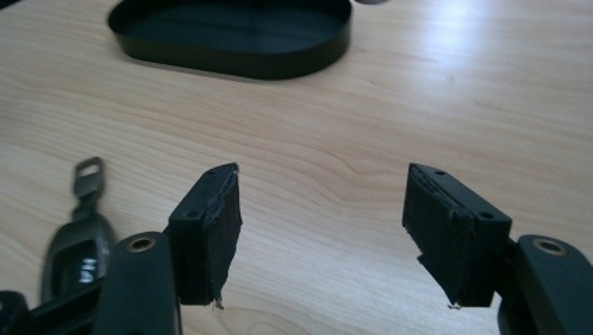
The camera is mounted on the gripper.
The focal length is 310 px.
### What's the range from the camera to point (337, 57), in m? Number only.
0.307

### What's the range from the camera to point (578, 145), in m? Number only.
0.220

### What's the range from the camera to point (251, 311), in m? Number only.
0.168

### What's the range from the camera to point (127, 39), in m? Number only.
0.331

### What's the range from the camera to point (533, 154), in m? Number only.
0.219

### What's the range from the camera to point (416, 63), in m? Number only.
0.299

